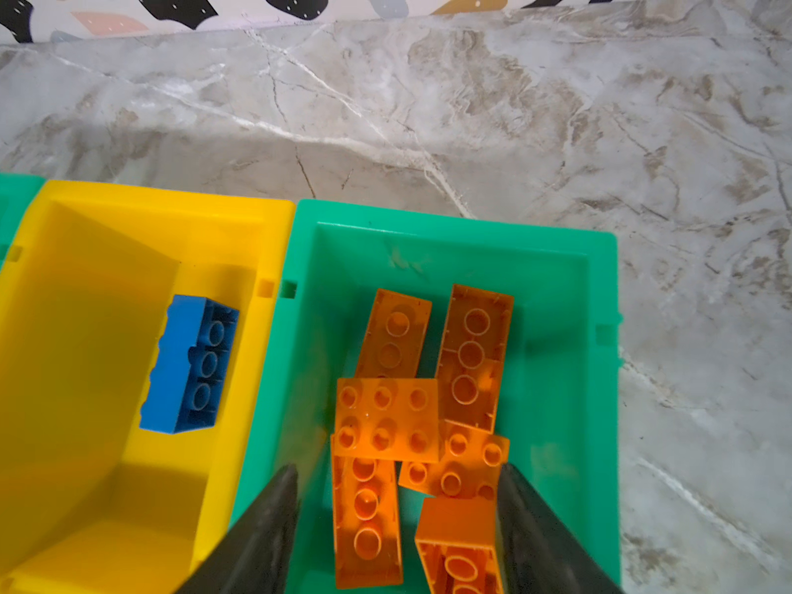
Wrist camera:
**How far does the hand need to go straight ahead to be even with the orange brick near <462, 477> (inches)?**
Along the gripper's pointing direction, the orange brick near <462, 477> lies ahead of the fingertips by 1.6 inches.

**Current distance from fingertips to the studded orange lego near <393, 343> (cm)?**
The distance separating the studded orange lego near <393, 343> from the fingertips is 8.7 centimetres.

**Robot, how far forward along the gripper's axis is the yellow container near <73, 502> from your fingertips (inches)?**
Along the tool axis, the yellow container near <73, 502> sits beyond the tool tip by 1.6 inches.

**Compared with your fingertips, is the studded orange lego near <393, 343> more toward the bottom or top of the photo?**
The studded orange lego near <393, 343> is nearer the top of the photo than the fingertips.

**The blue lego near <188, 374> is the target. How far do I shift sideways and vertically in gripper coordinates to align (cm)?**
The in-plane displacement from the gripper axis to the blue lego near <188, 374> amounts to 11.1 centimetres left and 2.5 centimetres down.

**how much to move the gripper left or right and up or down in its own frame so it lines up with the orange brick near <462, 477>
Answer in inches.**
Aligning the claw with the orange brick near <462, 477> in the gripper's frame takes 1.2 inches right and 2.1 inches down.

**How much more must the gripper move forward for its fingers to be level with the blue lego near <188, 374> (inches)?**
In the gripper's forward direction, the gap from the tips to the blue lego near <188, 374> measures 3.0 inches.

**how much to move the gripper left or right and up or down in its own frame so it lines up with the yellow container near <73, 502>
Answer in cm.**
To center the yellow container near <73, 502> on the tool axis, the gripper moves 16.3 centimetres left and 7.3 centimetres down.

